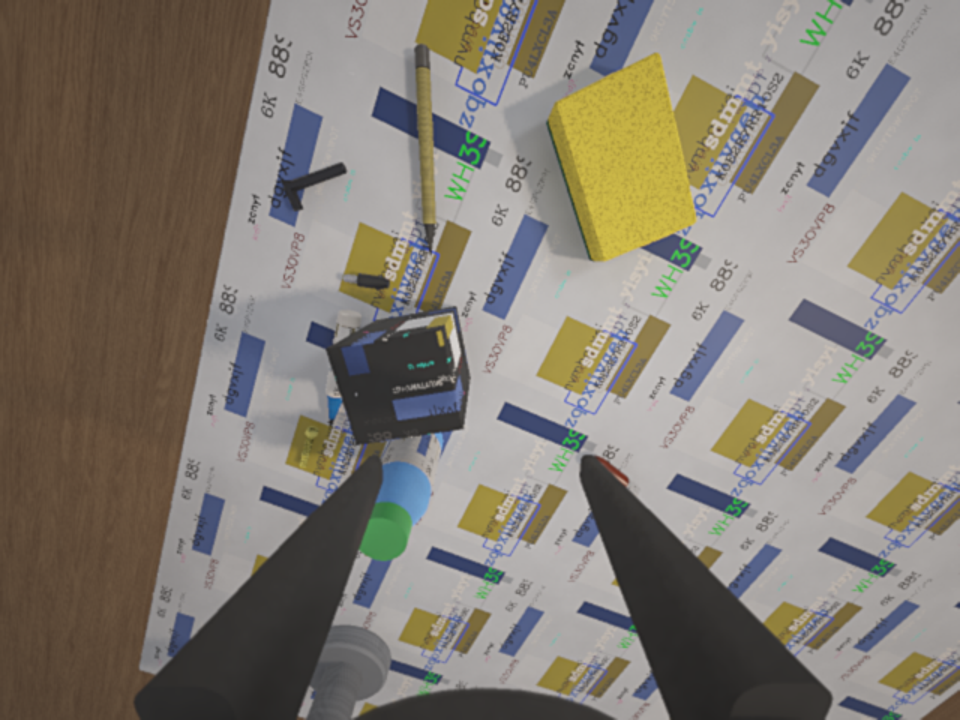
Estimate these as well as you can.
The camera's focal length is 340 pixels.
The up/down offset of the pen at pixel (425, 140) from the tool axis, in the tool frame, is 6.1 inches up.
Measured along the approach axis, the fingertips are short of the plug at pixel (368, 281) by 5.2 inches.
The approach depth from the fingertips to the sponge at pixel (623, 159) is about 4.3 inches.
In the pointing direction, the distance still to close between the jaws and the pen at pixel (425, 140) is 5.1 inches.
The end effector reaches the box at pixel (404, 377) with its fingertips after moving 1.6 inches left, 0.8 inches up and 2.1 inches forward.
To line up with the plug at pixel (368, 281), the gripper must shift left.
